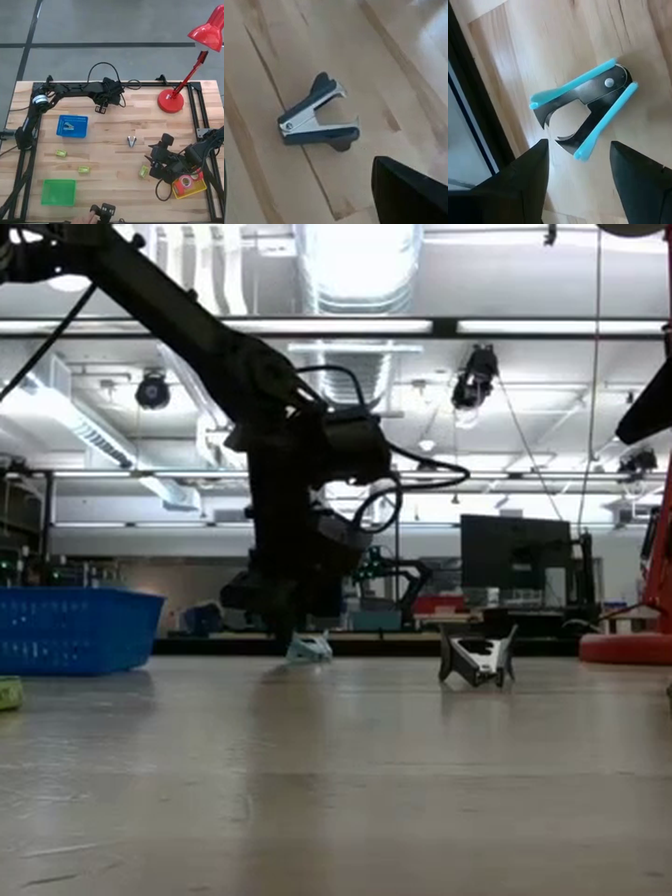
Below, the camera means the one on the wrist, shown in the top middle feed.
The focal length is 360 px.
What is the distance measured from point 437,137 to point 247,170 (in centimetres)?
16.1

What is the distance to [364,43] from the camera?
338 mm

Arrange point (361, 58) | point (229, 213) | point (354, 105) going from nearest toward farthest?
point (229, 213)
point (354, 105)
point (361, 58)

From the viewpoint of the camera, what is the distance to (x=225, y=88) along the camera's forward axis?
0.260m

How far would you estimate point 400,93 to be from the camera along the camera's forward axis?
1.063 feet

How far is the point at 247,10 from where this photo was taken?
30.4cm

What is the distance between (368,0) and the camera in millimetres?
368

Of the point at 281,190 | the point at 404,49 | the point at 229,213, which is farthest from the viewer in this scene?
the point at 404,49

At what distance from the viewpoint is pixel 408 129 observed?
0.307 metres

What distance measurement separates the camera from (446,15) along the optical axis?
0.402 m

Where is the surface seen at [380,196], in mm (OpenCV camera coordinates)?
(12, 23, 103)

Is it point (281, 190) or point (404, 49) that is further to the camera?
point (404, 49)

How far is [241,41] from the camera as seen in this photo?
0.286 m

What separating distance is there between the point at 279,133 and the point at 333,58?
3.56 inches

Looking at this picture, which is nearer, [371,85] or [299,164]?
[299,164]

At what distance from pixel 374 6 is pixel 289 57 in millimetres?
118

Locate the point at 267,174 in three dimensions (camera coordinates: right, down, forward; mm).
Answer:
(-46, 42, 242)

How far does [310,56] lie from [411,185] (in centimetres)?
23.1

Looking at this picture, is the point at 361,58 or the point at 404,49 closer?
the point at 361,58

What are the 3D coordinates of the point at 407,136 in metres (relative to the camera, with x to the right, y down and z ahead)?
(0.055, 0.020, 0.304)

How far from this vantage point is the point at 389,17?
1.205 ft

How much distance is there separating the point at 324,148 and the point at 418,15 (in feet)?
0.634

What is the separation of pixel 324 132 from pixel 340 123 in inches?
1.32
